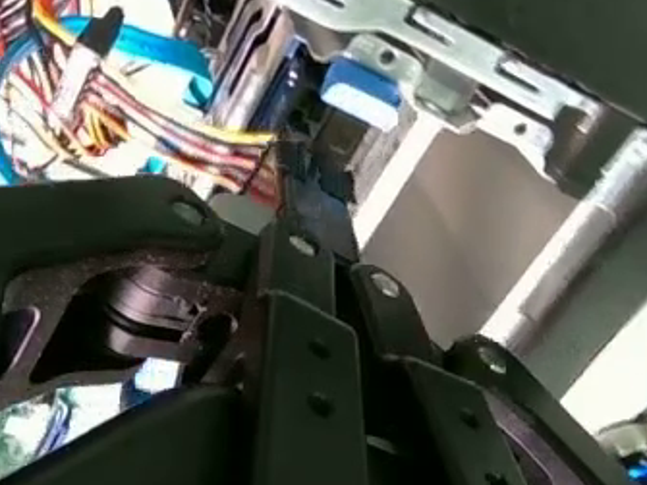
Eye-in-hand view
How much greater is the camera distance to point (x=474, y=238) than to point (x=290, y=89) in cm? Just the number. 8.7
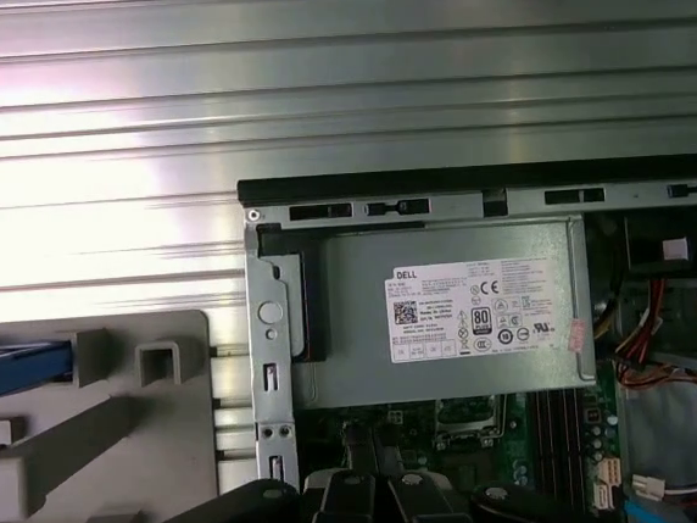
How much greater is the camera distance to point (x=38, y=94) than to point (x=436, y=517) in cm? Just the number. 27.6
